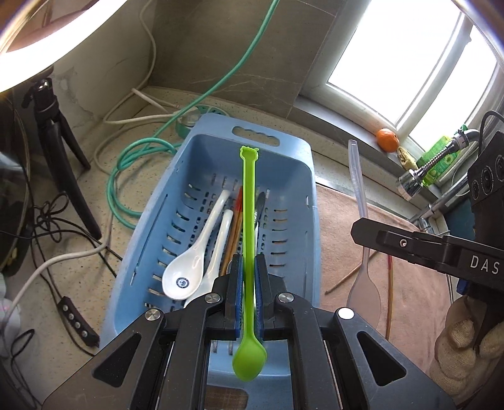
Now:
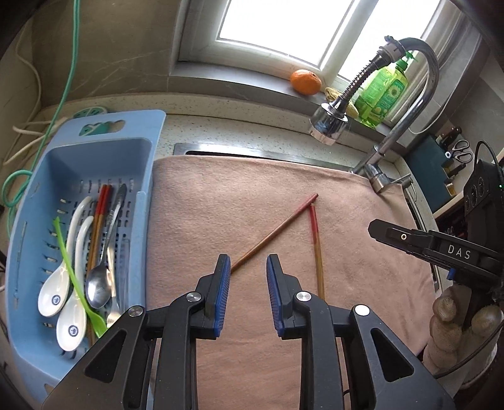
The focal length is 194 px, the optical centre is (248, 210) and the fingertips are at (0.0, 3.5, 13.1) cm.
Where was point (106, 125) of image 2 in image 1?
[259, 135]
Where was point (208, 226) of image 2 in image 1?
[335, 242]
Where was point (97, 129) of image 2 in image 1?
[250, 135]
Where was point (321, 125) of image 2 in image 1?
[406, 185]
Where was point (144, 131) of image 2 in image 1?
[300, 156]
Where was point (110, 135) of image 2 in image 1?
[267, 147]
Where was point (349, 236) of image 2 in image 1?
[406, 269]
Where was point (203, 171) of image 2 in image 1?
[328, 200]
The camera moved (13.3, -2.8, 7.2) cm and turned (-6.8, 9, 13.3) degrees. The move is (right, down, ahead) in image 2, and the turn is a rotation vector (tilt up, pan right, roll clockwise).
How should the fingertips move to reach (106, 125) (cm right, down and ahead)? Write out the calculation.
Match in image 1: (259, 135)
Lens distortion: too large to triangulate
Depth ≈ 18.4 cm
Right of the camera ≈ -18.5 cm
Down from the camera ≈ -11.0 cm
Offset = (right, down, depth) − fingertips = (-18.5, -11.0, 18.4) − (0.0, 3.5, 13.1) = (-18.5, -14.5, 5.3) cm
Between the fingers? no
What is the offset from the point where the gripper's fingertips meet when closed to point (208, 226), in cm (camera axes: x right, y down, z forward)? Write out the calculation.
Match in image 1: (335, 242)
Lens distortion: too large to triangulate
Depth ≈ 20.9 cm
Right of the camera = (x − centre x) × depth ÷ focal length = (208 − 248) × 20.9 ÷ 194 = -4.3 cm
Down from the camera = (y − centre y) × depth ÷ focal length = (226 − 210) × 20.9 ÷ 194 = 1.7 cm
Offset = (right, down, depth) − fingertips = (-4.3, 1.7, 20.9) − (0.0, 3.5, 13.1) = (-4.3, -1.8, 7.8) cm
Between the fingers? no
